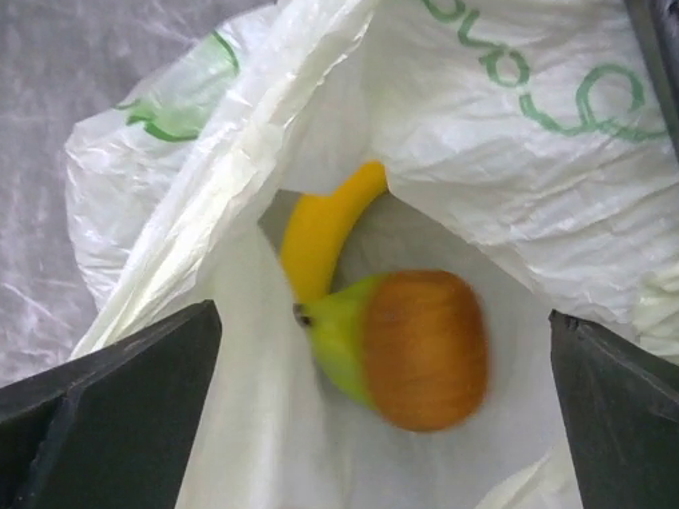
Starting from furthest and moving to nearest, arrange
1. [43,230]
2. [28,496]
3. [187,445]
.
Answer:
[43,230], [187,445], [28,496]

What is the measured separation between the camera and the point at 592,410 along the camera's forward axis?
0.368ft

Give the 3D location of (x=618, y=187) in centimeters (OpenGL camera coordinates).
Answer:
(5.5, 1.3, -10.9)

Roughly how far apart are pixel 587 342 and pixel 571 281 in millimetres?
13

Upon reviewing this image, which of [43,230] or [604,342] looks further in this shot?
[43,230]

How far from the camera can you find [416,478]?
12.73 inches

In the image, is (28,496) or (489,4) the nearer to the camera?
(28,496)

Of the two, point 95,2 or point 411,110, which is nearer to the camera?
point 411,110

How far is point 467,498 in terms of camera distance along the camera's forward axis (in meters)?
0.32

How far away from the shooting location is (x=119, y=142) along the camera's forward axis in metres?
0.16

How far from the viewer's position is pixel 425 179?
126 millimetres

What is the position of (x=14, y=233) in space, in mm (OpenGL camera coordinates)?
(-196, 13, -373)

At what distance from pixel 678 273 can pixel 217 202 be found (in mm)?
90

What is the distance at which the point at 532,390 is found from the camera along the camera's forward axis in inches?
12.44

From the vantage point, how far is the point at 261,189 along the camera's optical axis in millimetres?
122

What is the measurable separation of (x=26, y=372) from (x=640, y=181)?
36.4 centimetres

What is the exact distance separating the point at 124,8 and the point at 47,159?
0.346 feet

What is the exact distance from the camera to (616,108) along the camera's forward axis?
0.349ft

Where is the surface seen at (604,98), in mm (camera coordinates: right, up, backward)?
(52, 30, -107)

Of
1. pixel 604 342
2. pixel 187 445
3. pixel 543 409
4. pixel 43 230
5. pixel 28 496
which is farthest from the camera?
pixel 43 230

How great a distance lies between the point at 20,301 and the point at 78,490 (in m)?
0.31

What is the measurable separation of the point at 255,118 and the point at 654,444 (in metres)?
0.09

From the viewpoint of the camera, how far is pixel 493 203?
12.2 centimetres
